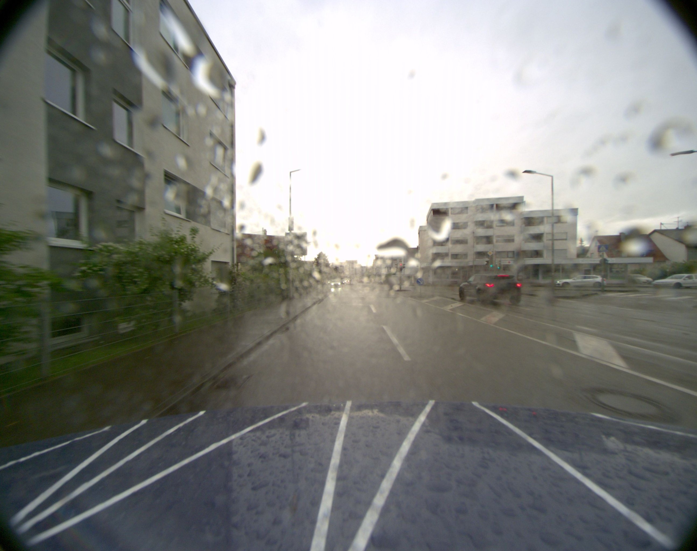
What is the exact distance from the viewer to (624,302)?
14.3 meters

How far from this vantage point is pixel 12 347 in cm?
353

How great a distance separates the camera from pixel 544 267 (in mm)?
36150

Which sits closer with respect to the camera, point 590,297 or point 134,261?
point 134,261

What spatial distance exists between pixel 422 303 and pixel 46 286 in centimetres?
1403

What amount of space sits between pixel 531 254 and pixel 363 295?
3740cm

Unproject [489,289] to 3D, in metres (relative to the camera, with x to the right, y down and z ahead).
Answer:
(6.81, 0.56, 11.98)

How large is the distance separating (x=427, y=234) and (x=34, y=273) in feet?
178

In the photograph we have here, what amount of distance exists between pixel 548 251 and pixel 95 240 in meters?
52.1

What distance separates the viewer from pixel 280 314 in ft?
33.7

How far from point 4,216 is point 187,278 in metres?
3.33

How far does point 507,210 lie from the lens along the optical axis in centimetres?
4234

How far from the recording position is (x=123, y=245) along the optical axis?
603 centimetres

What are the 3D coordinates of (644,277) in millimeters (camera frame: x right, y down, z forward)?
(41848, -98, 34733)

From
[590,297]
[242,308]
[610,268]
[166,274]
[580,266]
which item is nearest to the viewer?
[166,274]

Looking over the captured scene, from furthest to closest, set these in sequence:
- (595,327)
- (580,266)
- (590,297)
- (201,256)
(580,266) > (590,297) > (595,327) > (201,256)

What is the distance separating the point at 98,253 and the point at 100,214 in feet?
5.12

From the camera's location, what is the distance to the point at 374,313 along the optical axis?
35.4 feet

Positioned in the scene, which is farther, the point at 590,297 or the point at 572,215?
the point at 572,215

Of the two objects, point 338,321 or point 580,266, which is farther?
point 580,266

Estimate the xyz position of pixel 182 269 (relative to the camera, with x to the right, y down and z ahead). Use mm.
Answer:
(-4226, -226, 6169)

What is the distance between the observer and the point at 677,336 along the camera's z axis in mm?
6436

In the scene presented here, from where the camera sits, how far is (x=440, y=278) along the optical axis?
4590cm
